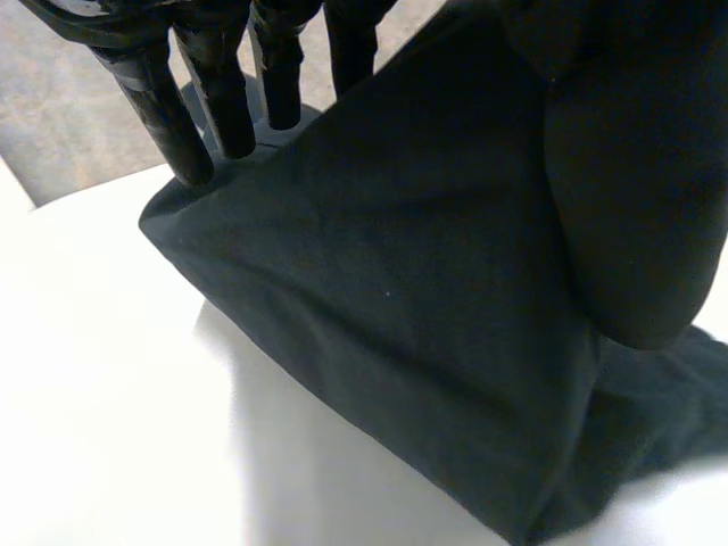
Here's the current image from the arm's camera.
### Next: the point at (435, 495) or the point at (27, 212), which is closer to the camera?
point at (435, 495)

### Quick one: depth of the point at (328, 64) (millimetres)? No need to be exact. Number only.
712

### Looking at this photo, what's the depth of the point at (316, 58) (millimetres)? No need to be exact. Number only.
706

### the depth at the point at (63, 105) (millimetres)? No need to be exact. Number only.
672

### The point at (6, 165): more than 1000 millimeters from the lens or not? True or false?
False.

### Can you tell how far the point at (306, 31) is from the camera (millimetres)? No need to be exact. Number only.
687

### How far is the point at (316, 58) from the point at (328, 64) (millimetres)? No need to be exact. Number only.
20

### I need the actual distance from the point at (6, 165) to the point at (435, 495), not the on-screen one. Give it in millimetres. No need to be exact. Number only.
795

